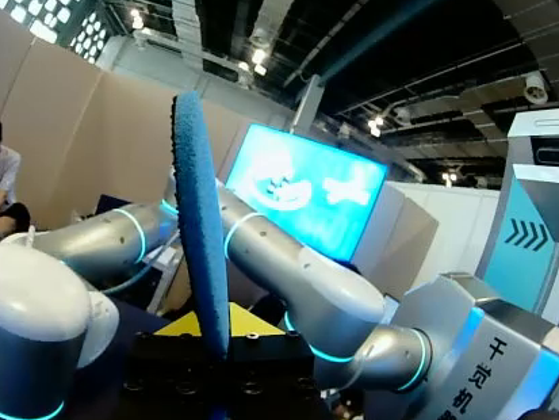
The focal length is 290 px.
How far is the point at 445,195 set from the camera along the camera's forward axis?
118.18 inches

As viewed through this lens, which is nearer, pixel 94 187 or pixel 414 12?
pixel 94 187

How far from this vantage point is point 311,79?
19.755ft

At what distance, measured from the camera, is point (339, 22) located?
13.902 ft

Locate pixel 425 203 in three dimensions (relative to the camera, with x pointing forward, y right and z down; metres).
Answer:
(3.187, 1.806, -0.051)

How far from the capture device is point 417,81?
472.1cm

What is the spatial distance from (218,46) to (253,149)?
5.62 m

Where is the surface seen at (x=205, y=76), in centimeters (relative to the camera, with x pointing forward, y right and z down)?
(676.3, -185.2, -351.6)

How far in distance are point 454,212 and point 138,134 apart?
3.33m

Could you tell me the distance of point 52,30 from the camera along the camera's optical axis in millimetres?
3515

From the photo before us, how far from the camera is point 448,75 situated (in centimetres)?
406.4

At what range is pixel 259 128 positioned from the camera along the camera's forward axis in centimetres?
204.9

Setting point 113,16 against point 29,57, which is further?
point 113,16

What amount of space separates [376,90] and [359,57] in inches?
48.14

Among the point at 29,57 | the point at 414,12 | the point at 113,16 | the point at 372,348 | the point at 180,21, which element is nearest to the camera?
the point at 372,348

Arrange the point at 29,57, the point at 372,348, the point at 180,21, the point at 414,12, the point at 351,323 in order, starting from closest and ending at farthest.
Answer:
1. the point at 351,323
2. the point at 372,348
3. the point at 29,57
4. the point at 414,12
5. the point at 180,21

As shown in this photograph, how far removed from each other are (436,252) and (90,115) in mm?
3741

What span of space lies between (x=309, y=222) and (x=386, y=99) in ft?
17.70

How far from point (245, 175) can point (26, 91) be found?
6.655 feet

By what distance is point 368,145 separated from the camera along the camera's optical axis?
783.3cm

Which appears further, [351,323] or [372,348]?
[372,348]

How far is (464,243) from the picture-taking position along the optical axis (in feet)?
8.26

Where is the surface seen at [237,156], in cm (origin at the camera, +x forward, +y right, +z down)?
(210.3, -31.0, -40.0)
